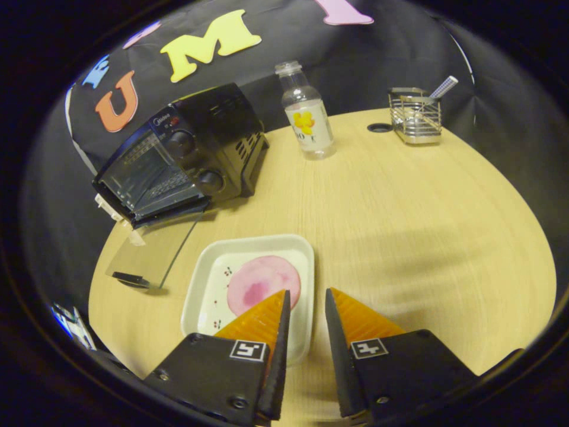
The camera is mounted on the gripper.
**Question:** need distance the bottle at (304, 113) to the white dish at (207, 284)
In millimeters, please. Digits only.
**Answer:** 295

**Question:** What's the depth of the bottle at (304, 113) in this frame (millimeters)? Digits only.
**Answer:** 245

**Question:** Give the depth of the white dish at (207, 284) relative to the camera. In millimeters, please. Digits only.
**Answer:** 206

